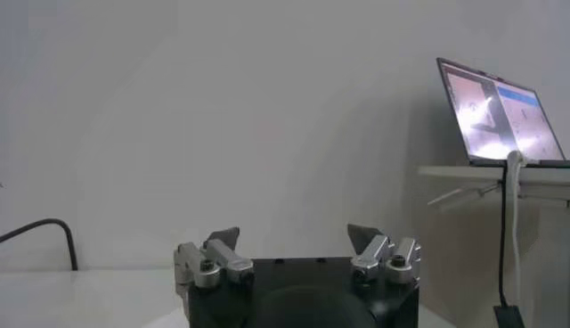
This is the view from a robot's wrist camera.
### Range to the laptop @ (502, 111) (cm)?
approximately 72.5 centimeters

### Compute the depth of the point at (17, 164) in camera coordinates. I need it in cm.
approximately 45.3 centimeters

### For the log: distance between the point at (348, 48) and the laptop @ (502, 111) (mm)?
approximately 421 millimeters

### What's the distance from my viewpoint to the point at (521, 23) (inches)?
approximately 35.2 inches

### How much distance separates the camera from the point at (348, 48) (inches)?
approximately 26.1 inches

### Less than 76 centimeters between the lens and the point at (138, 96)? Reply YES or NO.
YES

